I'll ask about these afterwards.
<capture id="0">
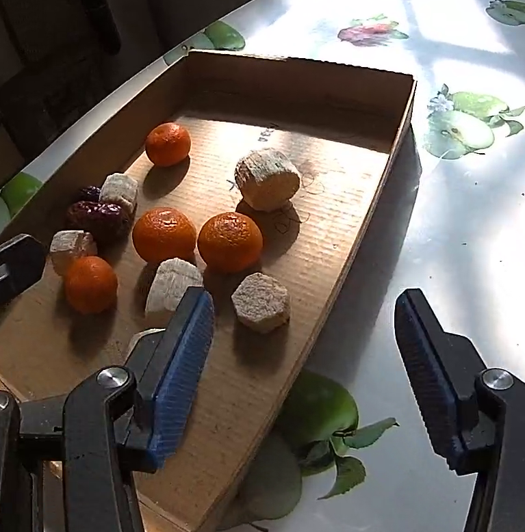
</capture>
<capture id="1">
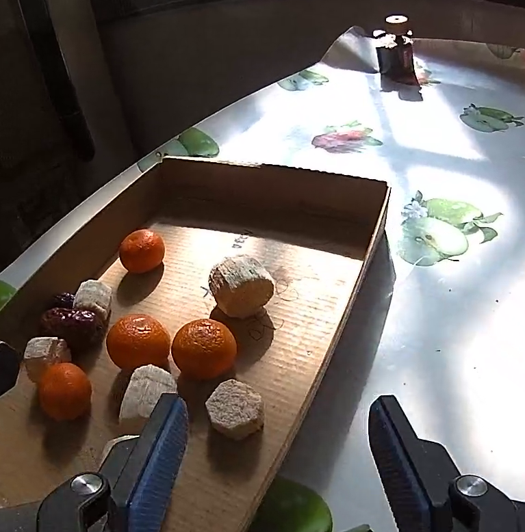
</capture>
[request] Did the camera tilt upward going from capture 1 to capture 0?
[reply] no
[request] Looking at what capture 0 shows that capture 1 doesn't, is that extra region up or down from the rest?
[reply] down
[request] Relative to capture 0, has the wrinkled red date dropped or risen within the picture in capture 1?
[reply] dropped
